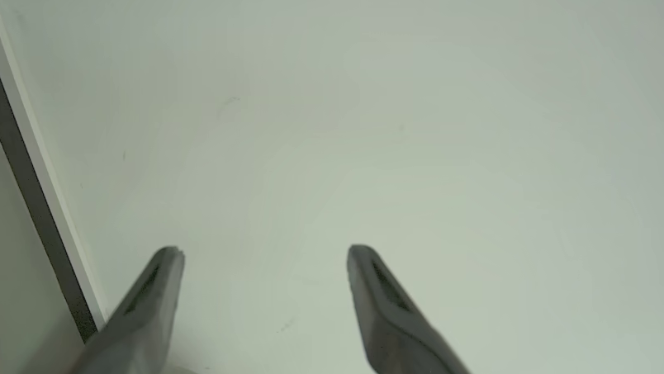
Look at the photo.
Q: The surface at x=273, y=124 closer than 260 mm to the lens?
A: no
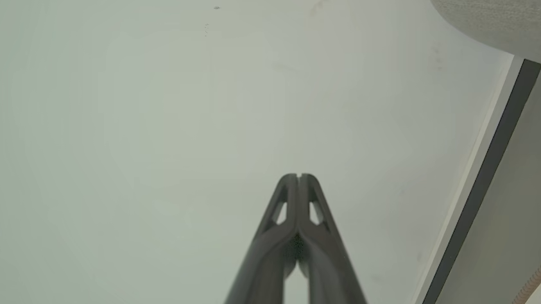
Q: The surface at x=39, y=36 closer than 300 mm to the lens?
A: no
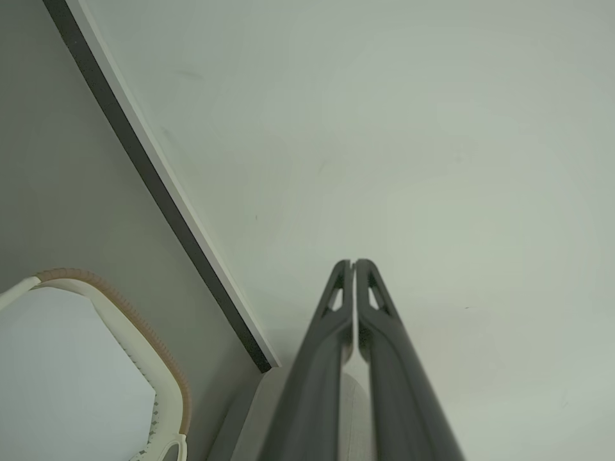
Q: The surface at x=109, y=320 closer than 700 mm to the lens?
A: yes
